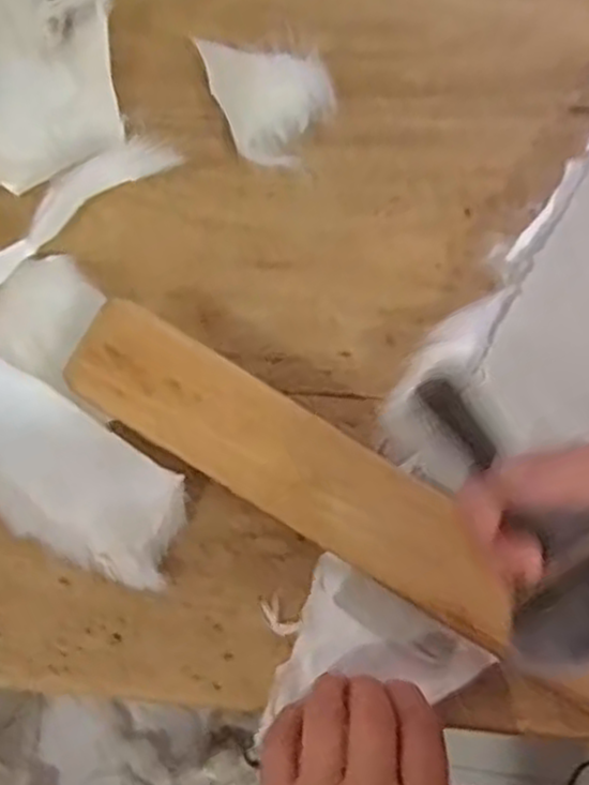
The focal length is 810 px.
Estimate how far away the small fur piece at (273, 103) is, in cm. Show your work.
Endpoints: (210, 94), (335, 94)
Physical size: about 7.0 cm
Size in pixels = 335 - 210 = 125 px
Distance from the camera = focal length * physical size / size in pixels = 810 * 7.0 / 125 = 45.4 cm
